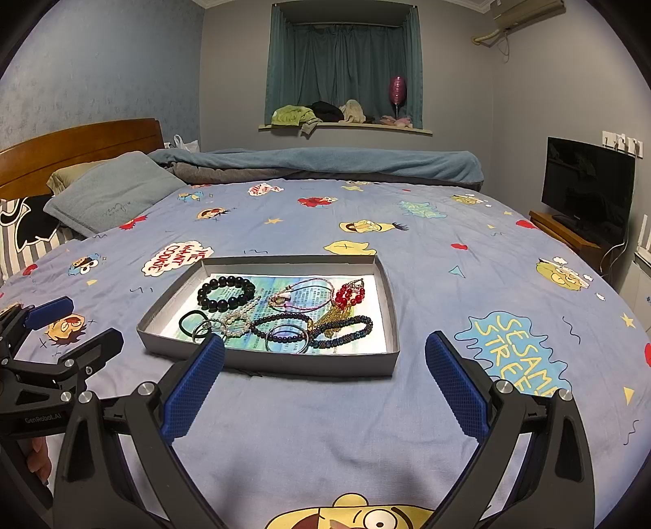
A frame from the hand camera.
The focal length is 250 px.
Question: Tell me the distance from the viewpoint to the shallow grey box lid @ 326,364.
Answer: I'd estimate 21.5 cm.

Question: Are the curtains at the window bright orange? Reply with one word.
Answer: No

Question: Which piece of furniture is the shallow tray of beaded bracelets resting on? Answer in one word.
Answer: Bed

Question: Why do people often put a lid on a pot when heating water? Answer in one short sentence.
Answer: A lid traps heat so the water boils faster.

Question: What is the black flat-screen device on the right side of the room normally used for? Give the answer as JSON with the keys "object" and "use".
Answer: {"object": "television", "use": "watching shows and videos"}

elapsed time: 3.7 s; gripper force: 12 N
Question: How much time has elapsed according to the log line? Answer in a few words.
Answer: 3.7 seconds

